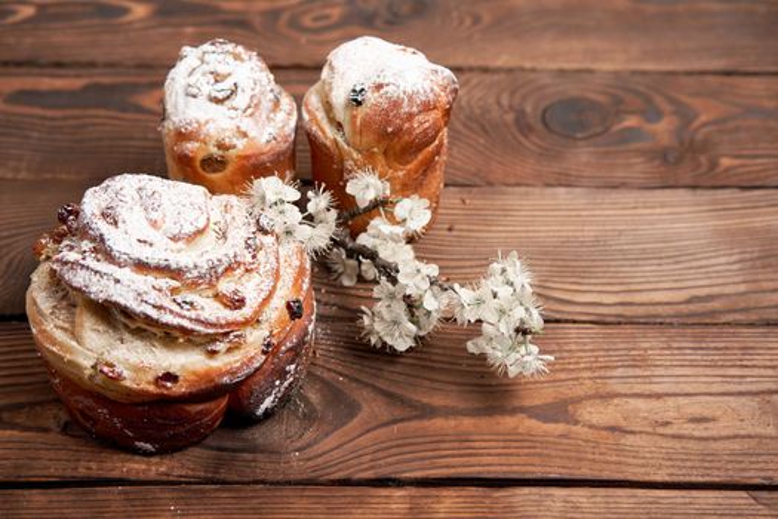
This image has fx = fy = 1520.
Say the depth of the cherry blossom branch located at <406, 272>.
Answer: 702 mm.
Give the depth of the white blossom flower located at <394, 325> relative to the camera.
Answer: 717 mm.
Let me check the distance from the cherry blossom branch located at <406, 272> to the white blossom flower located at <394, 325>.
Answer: 30 mm.
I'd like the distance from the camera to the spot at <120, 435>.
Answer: 671 mm.
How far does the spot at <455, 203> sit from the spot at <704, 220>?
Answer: 132 mm.
